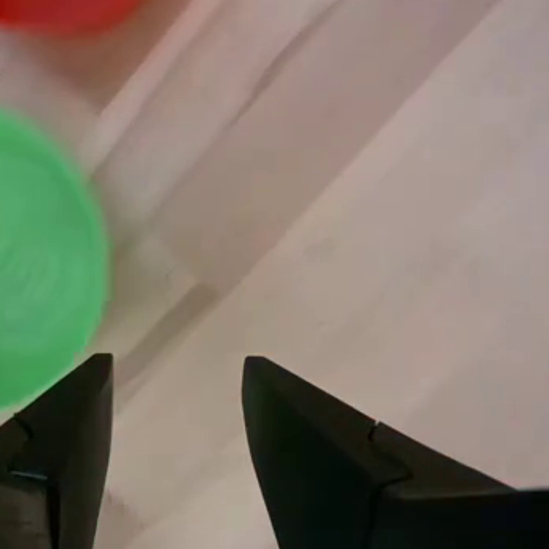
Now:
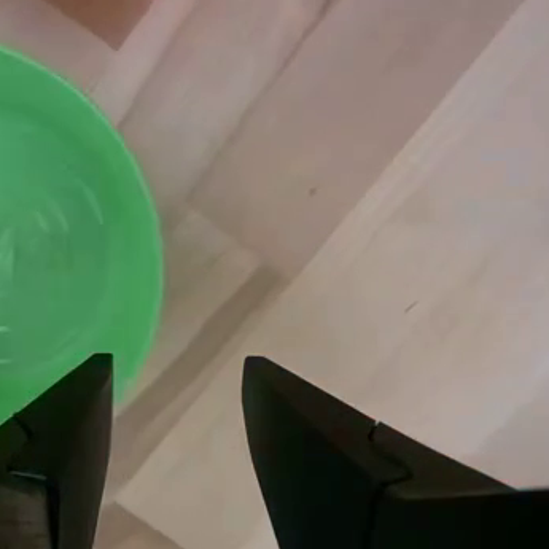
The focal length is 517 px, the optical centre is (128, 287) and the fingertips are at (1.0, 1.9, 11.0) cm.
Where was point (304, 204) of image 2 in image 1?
[236, 238]
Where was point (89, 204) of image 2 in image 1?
[70, 229]
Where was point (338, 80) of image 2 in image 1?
[266, 146]
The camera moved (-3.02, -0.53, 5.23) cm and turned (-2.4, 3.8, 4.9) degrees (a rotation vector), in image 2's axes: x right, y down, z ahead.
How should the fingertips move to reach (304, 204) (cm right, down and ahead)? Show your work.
Same point in image 1: (236, 238)
Lens distortion: small
With the camera's turn undone = (236, 238) rotated by (2.4, -3.8, -4.9) degrees = (196, 209)
Disparity in x = 196 - 304 = -108 px
Pixels from centre = 196 - 128 = 68 px
Depth = (focal length × move right - pixels from centre × move ahead) / disparity = (517 × (-3.02) - 68 × 5.23) / (-108) = (-1561.34 - 355.64) / (-108) = -1916.98 / (-108) = 17.7 cm
Right of the camera = (x - centre x) × depth / focal length = (304 - 128) × 17.7 / 517 = 6.0 cm
Down from the camera = (y - centre y) × depth / focal length = (204 - 287) × 17.7 / 517 = -2.8 cm
From the fingertips = (right, down, depth) - fingertips = (6.0, -2.8, 17.7) - (1.0, 1.9, 11.0) = (5.0, -4.7, 6.7) cm
Would the fingertips close on that exact spot? no
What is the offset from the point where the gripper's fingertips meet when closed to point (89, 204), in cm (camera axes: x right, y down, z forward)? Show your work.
Same point in image 1: (70, 229)
Lens distortion: small
With the camera's turn undone = (70, 229) rotated by (2.4, -3.8, -4.9) degrees = (29, 213)
Disparity in x = 29 - 89 = -60 px
Pixels from centre = 29 - 128 = -99 px
Depth = (focal length × move right - pixels from centre × move ahead) / disparity = (517 × (-3.02) - (-99) × 5.23) / (-60) = (-1561.34 - (-517.77)) / (-60) = -1043.57 / (-60) = 17.4 cm
Right of the camera = (x - centre x) × depth / focal length = (89 - 128) × 17.4 / 517 = -1.3 cm
Down from the camera = (y - centre y) × depth / focal length = (204 - 287) × 17.4 / 517 = -2.8 cm
From the fingertips = (right, down, depth) - fingertips = (-1.3, -2.8, 17.4) - (1.0, 1.9, 11.0) = (-2.3, -4.7, 6.4) cm
Would the fingertips close on that exact spot? no
